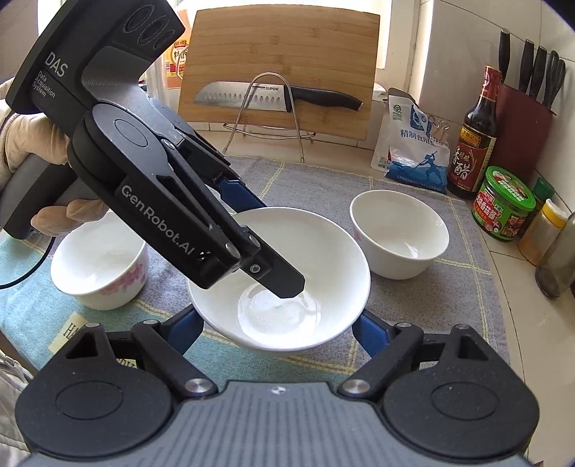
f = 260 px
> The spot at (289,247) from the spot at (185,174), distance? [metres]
0.090 m
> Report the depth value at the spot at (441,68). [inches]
13.7 in
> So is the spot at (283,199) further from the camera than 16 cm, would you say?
yep
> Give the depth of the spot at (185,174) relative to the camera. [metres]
0.109 m
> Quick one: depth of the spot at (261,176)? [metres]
0.405 m
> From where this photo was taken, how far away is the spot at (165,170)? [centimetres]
9.6 cm
